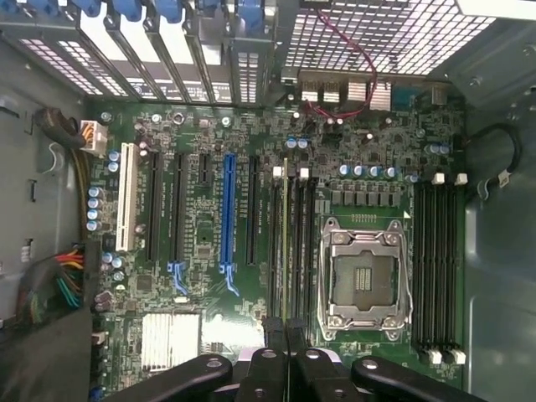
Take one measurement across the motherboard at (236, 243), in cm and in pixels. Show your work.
Real size ~ 30.8 cm
Endpoints: (102, 245), (462, 240)
Size in pixels = sqrt((462 - 102)**2 + (245 - 240)**2) = 360 px
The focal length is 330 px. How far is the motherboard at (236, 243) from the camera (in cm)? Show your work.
Distance from the camera = focal length * real size / size in pixels = 330 * 30.8 / 360 = 28.2 cm
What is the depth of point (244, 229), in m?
0.280
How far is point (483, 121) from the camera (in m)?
0.269
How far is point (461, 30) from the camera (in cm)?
19.4
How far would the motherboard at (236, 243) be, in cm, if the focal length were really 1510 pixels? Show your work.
Distance from the camera = focal length * real size / size in pixels = 1510 * 30.8 / 360 = 129.2 cm
